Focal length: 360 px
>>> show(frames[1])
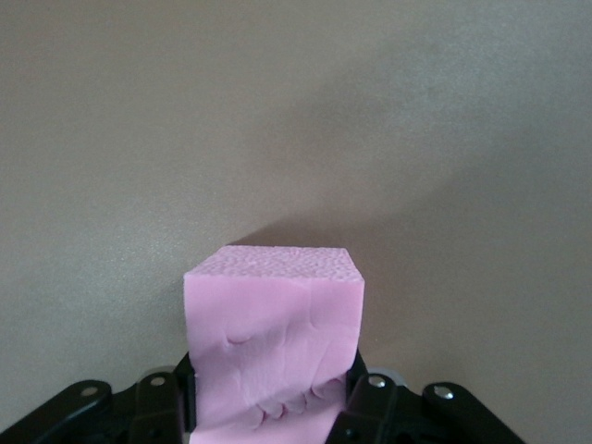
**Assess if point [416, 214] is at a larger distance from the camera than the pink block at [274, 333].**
Yes.

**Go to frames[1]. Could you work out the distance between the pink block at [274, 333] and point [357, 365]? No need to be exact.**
33 mm.

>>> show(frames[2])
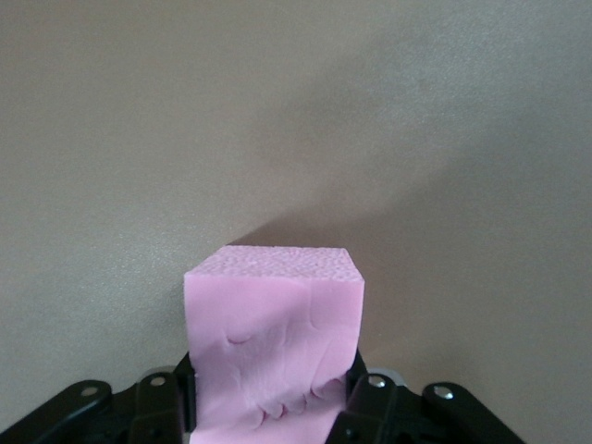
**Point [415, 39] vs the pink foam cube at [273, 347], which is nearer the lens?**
The pink foam cube at [273, 347].

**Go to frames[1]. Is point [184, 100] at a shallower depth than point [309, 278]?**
No.

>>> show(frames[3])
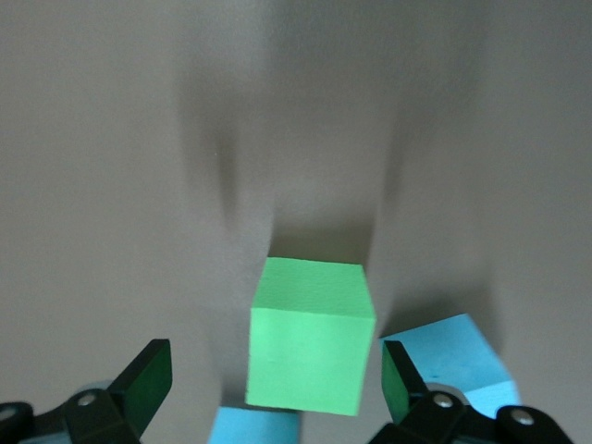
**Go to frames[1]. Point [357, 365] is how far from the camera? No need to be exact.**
128 mm.

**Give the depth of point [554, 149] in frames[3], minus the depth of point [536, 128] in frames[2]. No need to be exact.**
27 mm.

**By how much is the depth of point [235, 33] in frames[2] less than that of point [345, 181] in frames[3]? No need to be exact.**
41 mm.

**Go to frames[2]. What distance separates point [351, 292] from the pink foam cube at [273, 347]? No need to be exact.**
32 mm.

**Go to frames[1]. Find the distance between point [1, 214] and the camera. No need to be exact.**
178 mm.

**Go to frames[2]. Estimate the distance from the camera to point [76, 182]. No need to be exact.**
176 mm.

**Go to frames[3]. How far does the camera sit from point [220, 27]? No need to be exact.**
184 mm.

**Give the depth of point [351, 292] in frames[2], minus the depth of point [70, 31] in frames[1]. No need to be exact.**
-49 mm.

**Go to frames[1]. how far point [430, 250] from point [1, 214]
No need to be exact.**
214 mm.

